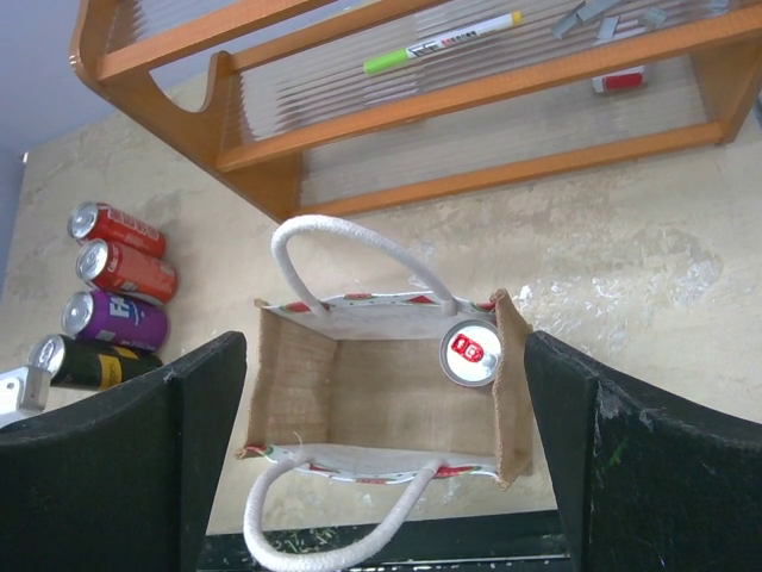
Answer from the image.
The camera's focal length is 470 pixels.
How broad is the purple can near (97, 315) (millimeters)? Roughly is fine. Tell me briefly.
Width-wise, the purple can near (97, 315) comes in at 56 mm.
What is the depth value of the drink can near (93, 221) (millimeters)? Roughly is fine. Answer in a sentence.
The distance between the lens and the drink can near (93, 221) is 583 mm.
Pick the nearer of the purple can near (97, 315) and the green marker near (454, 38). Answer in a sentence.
Of the green marker near (454, 38) and the purple can near (97, 315), the one nearer the lens is the green marker.
